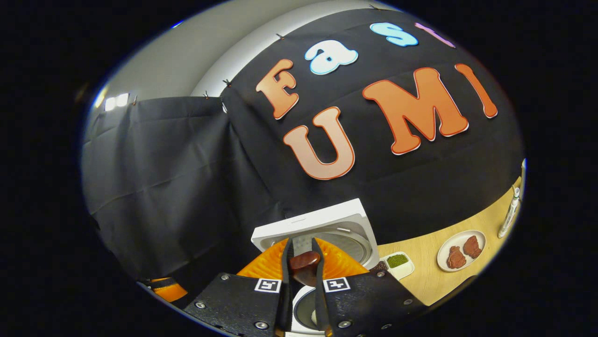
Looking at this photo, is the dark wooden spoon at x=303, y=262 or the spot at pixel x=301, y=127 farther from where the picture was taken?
The spot at pixel x=301, y=127.
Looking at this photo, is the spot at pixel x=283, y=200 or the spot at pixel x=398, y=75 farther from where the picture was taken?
The spot at pixel x=283, y=200.
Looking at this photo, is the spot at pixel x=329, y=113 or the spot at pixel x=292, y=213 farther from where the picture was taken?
The spot at pixel x=292, y=213.
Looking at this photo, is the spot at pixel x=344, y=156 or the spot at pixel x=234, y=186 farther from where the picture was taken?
The spot at pixel x=234, y=186.
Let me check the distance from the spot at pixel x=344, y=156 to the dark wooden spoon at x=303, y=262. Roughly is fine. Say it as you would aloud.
Fifty-nine centimetres.
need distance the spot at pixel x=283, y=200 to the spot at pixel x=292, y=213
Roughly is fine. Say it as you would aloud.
Twelve centimetres.
